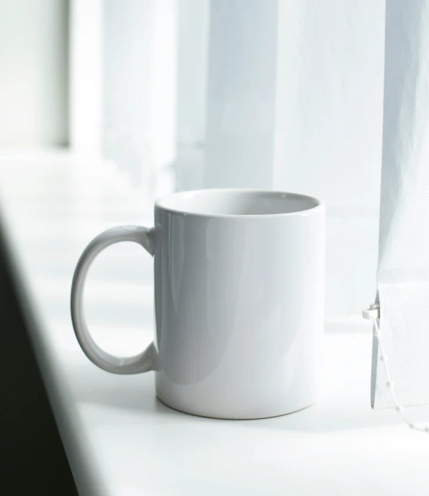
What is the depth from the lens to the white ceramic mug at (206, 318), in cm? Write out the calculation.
Opposite edges: (71, 303), (324, 303)
Physical size across the view ≈ 11.4 cm
Size in the image = 324 - 71 = 253 px
Focal length ≈ 1670 px
Depth = focal length * physical size / size in the image = 1670 * 11.4 / 253 = 75.2 cm
